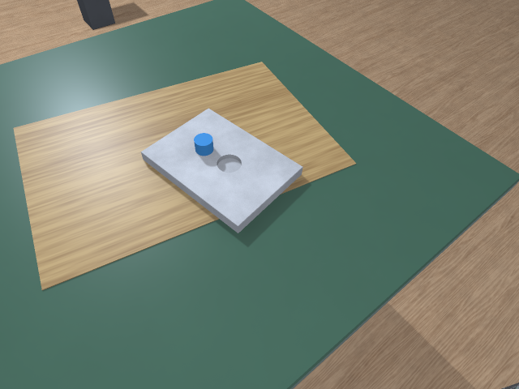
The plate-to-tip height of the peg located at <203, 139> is 19 millimetres.
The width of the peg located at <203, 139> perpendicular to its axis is 25 millimetres.
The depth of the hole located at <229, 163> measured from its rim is 7 millimetres.
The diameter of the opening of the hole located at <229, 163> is 33 millimetres.
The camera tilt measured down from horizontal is 52 degrees.
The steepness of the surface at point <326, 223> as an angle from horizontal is 0 degrees.
